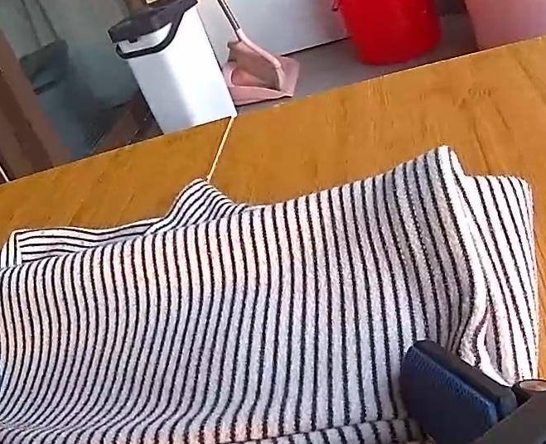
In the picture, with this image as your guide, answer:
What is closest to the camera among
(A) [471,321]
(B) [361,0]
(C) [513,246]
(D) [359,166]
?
(A) [471,321]

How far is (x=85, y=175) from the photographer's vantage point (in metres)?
0.397

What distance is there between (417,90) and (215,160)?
4.74 inches

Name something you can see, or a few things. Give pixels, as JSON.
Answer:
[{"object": "folded striped garment", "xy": [242, 296]}]

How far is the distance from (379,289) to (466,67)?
222mm

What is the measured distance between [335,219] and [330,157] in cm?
14.5

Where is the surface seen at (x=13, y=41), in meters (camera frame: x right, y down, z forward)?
(-0.800, -0.566, 1.735)

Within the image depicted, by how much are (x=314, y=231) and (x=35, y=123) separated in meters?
1.305

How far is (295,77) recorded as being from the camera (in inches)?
70.93

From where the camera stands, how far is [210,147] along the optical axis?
0.361 meters

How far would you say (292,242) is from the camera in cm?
15.8

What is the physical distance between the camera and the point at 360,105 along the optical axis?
0.337m

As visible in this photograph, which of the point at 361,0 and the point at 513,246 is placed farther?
the point at 361,0

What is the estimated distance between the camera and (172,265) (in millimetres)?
160

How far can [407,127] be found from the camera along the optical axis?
0.980 feet

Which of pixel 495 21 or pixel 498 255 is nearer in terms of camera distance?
pixel 498 255

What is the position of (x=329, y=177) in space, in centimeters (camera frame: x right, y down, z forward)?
(2.7, -2.1, 28.7)

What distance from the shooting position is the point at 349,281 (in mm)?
152
